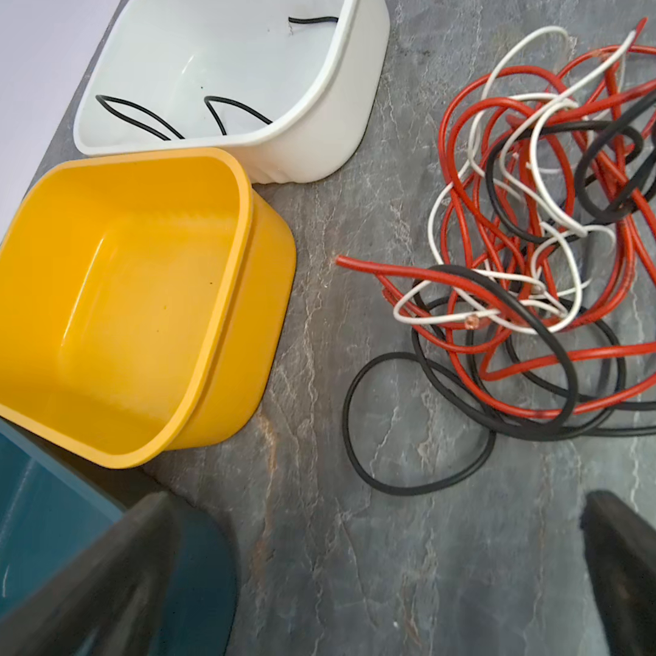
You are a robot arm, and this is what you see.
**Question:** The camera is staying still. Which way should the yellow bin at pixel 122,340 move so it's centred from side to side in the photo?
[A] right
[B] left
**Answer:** [A] right

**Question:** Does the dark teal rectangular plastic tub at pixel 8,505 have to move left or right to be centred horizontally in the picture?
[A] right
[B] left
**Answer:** [A] right

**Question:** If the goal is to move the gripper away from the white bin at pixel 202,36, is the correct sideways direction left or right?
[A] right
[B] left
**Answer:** [A] right

